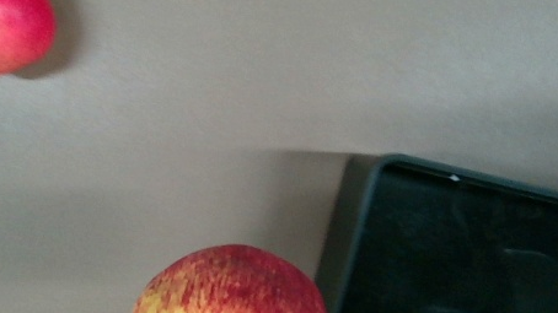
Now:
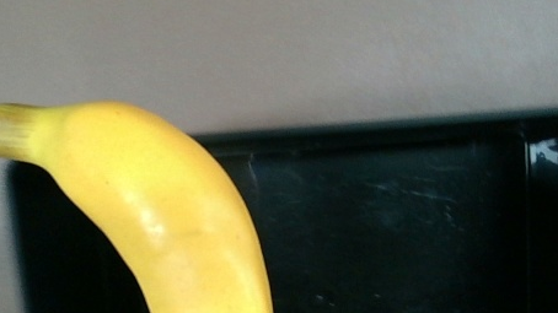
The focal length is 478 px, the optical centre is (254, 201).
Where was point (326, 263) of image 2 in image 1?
[506, 292]
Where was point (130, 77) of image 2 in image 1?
[411, 91]
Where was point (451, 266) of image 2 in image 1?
out of view
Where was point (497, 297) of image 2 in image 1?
out of view
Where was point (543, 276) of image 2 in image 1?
out of view
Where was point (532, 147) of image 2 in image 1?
out of view
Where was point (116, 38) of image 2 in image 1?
[412, 53]
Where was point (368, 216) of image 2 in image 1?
[553, 266]
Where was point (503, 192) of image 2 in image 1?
out of view
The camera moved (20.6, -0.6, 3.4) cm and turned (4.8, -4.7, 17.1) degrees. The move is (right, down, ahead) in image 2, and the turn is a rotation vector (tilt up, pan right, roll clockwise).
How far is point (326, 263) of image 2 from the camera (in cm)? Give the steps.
Match in image 1: (506, 292)
Lens distortion: small
Corrected for the turn = (506, 292) rotated by (-4.8, 4.7, -17.1) degrees = (585, 249)
Disparity in x = 585 - 326 = 259 px
Pixels from centre = 585 - 254 = 331 px
Depth = (focal length * move right - pixels from centre * move ahead) / disparity = (478 * 20.6 - 331 * 3.4) / 259 = (9846.8 - 1125.4) / 259 = 8721.4 / 259 = 33.7 cm
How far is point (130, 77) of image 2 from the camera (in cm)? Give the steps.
Match in image 1: (411, 91)
Lens distortion: small
Corrected for the turn = (411, 91) rotated by (-4.8, 4.7, -17.1) degrees = (417, 82)
Disparity in x = 417 - 130 = 287 px
Pixels from centre = 417 - 254 = 163 px
Depth = (focal length * move right - pixels from centre * move ahead) / disparity = (478 * 20.6 - 163 * 3.4) / 287 = (9846.8 - 554.2) / 287 = 9292.6 / 287 = 32.4 cm
